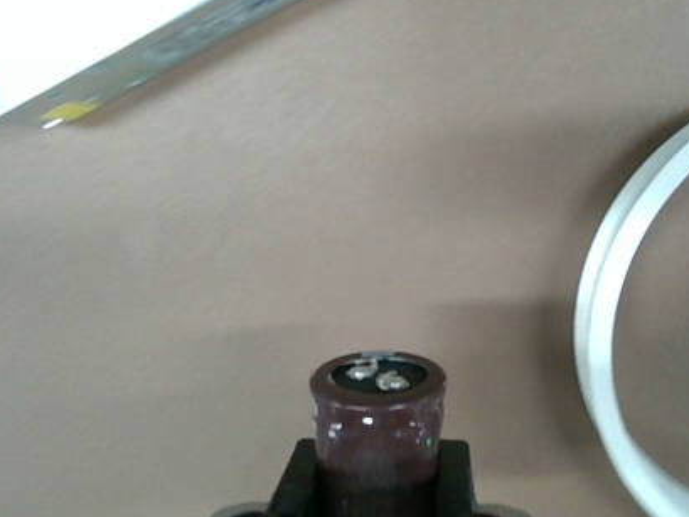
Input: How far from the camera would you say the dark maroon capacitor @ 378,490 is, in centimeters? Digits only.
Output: 13.6
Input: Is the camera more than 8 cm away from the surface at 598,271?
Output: Yes
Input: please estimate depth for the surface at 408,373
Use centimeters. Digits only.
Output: 14.7
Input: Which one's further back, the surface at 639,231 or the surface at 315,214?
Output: surface at 315,214
